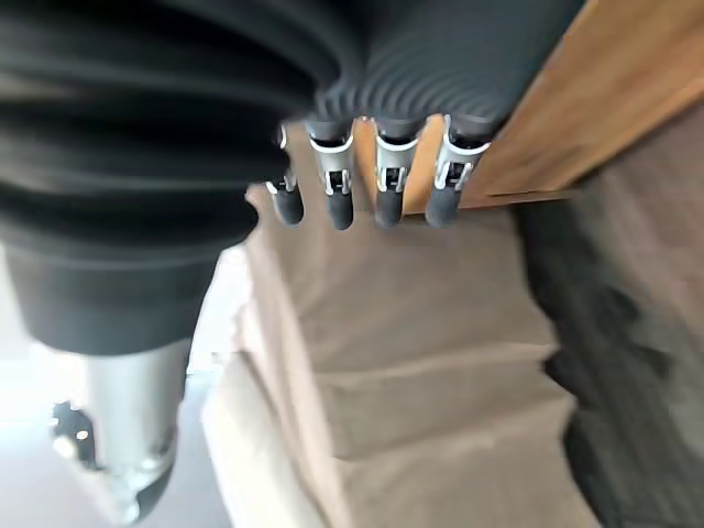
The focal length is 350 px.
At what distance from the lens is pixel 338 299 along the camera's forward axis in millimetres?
459

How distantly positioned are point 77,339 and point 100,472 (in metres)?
0.055

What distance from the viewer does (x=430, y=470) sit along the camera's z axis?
0.414 meters

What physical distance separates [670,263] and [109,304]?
0.680m

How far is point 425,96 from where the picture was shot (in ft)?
0.269

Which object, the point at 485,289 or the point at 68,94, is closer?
the point at 68,94

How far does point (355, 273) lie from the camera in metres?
0.474

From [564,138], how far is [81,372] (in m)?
0.478

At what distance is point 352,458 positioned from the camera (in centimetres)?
40.7

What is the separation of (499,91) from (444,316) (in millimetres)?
427

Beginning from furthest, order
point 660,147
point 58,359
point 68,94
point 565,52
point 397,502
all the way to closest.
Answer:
1. point 660,147
2. point 397,502
3. point 565,52
4. point 58,359
5. point 68,94

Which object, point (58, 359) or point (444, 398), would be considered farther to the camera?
point (444, 398)

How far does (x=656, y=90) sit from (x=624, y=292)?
0.323m

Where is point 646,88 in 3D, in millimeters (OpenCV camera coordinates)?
(309, -194, 343)

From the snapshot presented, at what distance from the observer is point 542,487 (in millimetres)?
439

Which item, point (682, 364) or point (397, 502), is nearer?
point (397, 502)

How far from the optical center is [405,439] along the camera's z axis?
421 millimetres

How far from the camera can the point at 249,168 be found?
65mm

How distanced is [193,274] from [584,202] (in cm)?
69.6

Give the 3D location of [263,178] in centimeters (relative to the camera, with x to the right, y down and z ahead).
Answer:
(-1.5, -2.1, 7.0)

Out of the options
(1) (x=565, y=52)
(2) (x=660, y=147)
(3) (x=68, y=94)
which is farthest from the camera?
(2) (x=660, y=147)

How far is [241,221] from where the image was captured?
0.239 ft

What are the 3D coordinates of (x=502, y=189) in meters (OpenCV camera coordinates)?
(0.230, -0.129, 0.485)
